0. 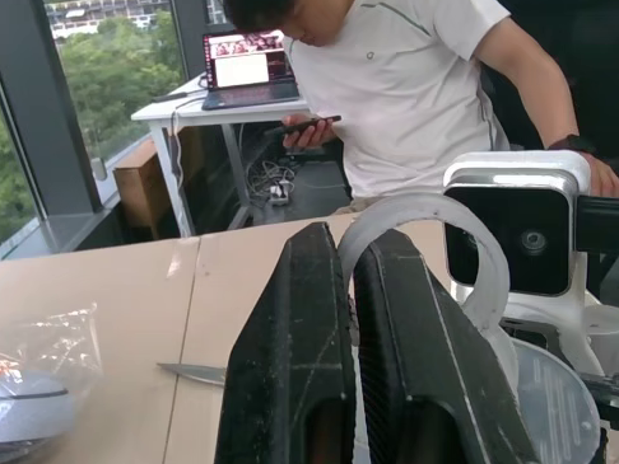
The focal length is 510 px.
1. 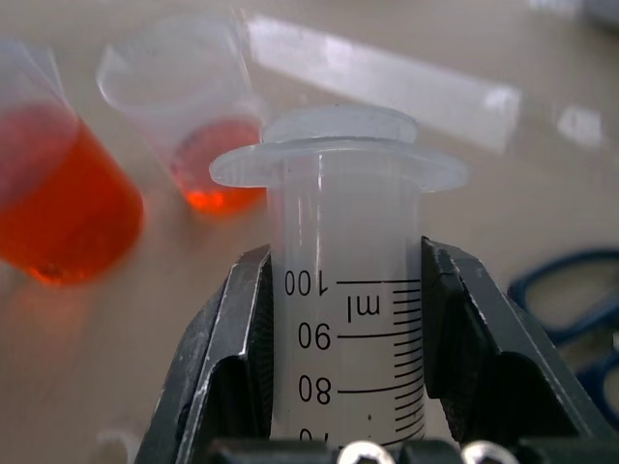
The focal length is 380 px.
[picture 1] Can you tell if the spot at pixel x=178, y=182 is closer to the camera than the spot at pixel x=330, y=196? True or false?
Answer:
false
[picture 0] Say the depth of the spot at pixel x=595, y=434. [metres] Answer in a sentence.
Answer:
From where the picture was taken, the spot at pixel x=595, y=434 is about 0.139 m away.
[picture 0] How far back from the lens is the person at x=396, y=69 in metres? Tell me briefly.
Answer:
The camera depth at the person at x=396, y=69 is 0.936 m.
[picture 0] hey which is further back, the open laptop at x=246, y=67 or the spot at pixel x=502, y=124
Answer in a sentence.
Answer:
Between the open laptop at x=246, y=67 and the spot at pixel x=502, y=124, the object deeper in the scene is the open laptop at x=246, y=67.
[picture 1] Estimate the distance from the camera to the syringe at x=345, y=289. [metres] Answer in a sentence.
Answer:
Measured from the camera, the syringe at x=345, y=289 is 0.077 m away.
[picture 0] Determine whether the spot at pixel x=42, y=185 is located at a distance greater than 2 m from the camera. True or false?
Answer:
false
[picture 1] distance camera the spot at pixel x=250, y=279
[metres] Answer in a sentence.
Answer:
The spot at pixel x=250, y=279 is at a depth of 0.077 m.
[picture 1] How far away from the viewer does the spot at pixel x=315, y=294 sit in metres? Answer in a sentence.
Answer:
The range from the camera to the spot at pixel x=315, y=294 is 0.077 m.
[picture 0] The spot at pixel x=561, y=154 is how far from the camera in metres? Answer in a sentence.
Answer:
The spot at pixel x=561, y=154 is at a depth of 0.163 m.
